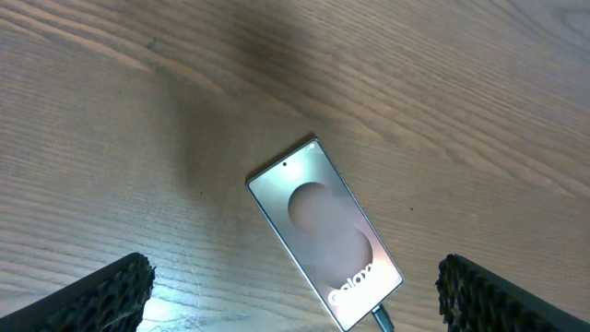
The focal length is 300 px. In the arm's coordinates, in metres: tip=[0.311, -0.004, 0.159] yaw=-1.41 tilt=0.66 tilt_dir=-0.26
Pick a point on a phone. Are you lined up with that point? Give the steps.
Phone: pixel (312, 211)
Spot straight below the gripper: (235, 231)
Gap right in the image ≈ 0.065 m
Gap up in the image ≈ 0.018 m
Image right, in the arm's axes = (cos(yaw), sin(yaw)) = (cos(-1.41), sin(-1.41)) = (0.160, -0.987)
Image up, in the arm's axes = (-sin(yaw), cos(yaw)) = (0.987, 0.160)
Move = gap right × image right + gap up × image up = 0.065 × (0.160, -0.987) + 0.018 × (0.987, 0.160) = (0.028, -0.061) m
New position = tip + move = (0.311, -0.004) + (0.028, -0.061) = (0.339, -0.065) m
Distance to move = √(0.028² + (-0.061)²) = 0.067 m
Lined up (within 0.02 m)? 0.067 ≥ 0.02, so no
